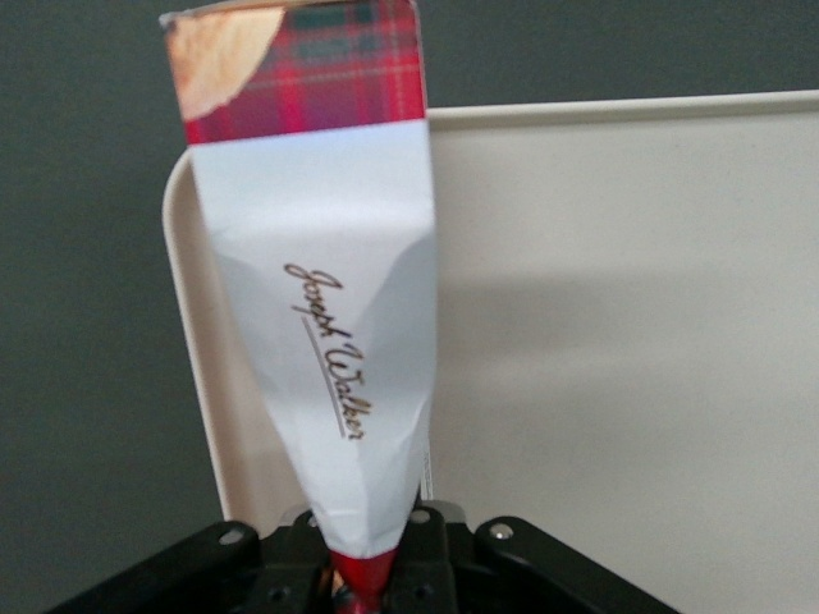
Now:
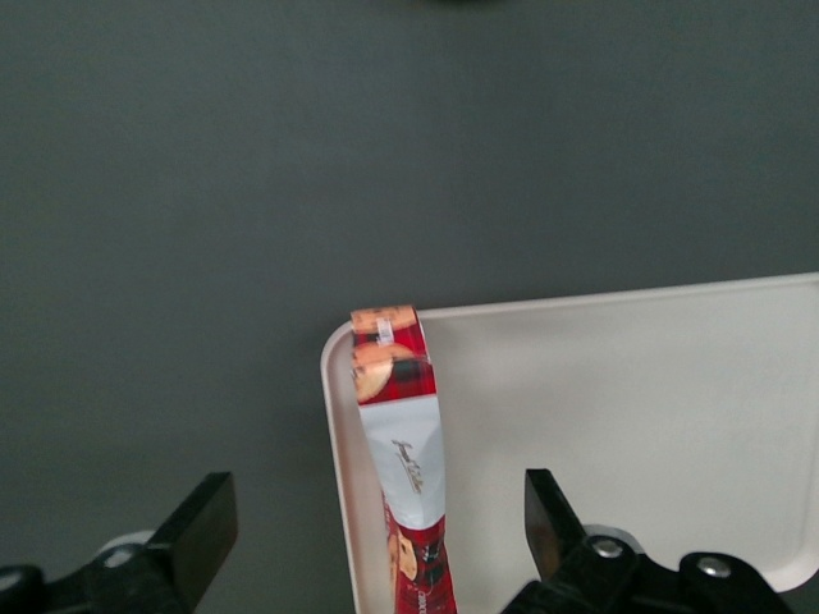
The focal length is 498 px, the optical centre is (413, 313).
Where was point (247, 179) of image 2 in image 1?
out of view
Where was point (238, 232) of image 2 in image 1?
out of view
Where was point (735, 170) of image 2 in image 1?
out of view
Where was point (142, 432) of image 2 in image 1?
out of view
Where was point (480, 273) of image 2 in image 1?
[473, 91]
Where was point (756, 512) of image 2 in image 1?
out of view
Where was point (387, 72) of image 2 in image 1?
out of view
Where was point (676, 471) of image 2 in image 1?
[783, 463]
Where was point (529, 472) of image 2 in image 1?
on the gripper
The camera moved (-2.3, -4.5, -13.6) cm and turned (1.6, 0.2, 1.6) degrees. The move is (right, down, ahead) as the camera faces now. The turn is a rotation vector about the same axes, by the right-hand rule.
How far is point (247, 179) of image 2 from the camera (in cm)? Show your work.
Match in image 1: out of view, so can't triangulate
Depth by eye ≈ 27.5 cm
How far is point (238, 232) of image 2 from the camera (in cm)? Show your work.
Match in image 1: out of view, so can't triangulate
Depth by eye ≈ 28.2 cm
